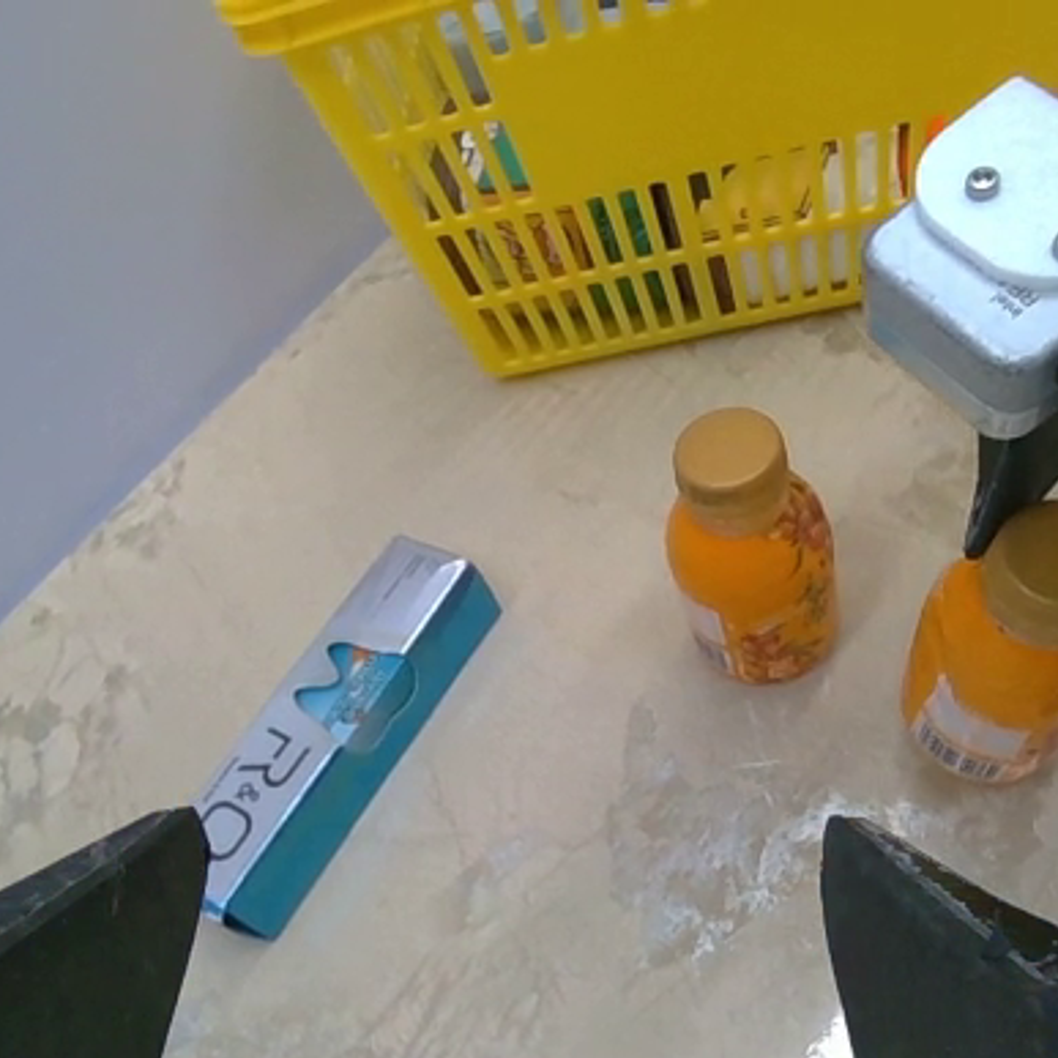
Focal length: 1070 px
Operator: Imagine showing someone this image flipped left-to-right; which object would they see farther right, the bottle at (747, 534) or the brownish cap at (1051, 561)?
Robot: The bottle
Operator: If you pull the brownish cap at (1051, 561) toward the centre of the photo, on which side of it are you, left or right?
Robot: Left
